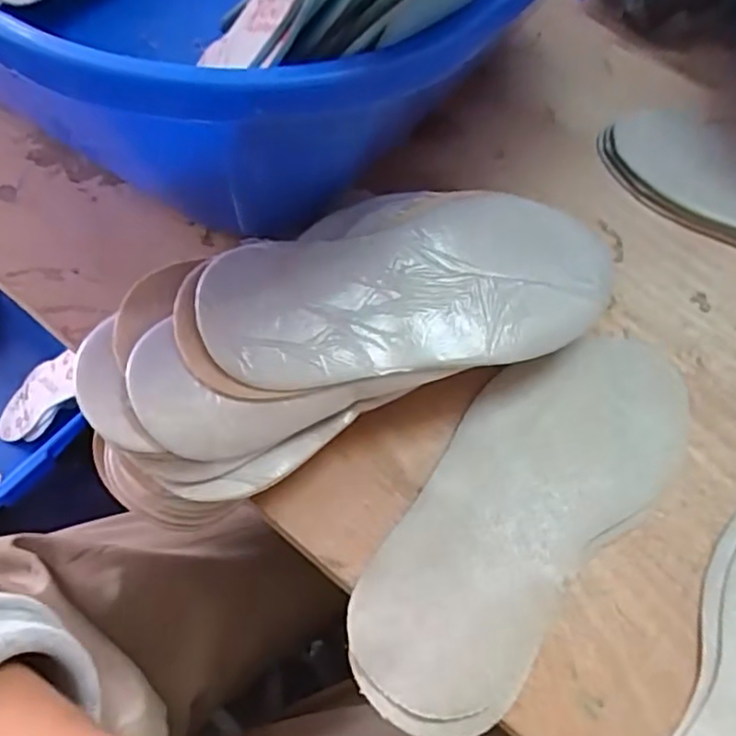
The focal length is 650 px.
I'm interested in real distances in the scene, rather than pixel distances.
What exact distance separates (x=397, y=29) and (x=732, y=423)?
279 millimetres

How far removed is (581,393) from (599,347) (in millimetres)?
39

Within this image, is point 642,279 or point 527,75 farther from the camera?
point 527,75

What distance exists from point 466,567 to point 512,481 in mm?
51

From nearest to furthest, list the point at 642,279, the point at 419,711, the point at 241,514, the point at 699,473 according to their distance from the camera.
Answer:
the point at 419,711, the point at 699,473, the point at 642,279, the point at 241,514

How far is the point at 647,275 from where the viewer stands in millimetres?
422

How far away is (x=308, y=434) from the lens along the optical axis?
307 millimetres

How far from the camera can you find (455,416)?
1.145 feet

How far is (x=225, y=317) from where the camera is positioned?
30.3 centimetres

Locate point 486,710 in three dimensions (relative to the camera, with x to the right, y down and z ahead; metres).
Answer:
(0.050, 0.145, 0.275)

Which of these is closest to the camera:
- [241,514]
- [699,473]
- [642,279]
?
[699,473]

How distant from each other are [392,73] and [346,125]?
4.2 centimetres

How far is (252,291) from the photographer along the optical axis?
0.311m

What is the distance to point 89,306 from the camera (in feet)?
1.227

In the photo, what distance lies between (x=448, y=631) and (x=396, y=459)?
88 millimetres

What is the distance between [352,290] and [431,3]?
13.1 centimetres

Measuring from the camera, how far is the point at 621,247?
1.426ft

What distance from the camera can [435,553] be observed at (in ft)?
1.014

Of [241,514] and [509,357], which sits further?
[241,514]

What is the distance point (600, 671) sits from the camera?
0.293 m

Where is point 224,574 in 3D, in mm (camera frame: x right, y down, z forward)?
(-99, 143, 452)

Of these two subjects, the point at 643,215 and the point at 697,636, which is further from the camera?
the point at 643,215

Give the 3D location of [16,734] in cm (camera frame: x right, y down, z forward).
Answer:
(-9.5, 9.9, 17.7)
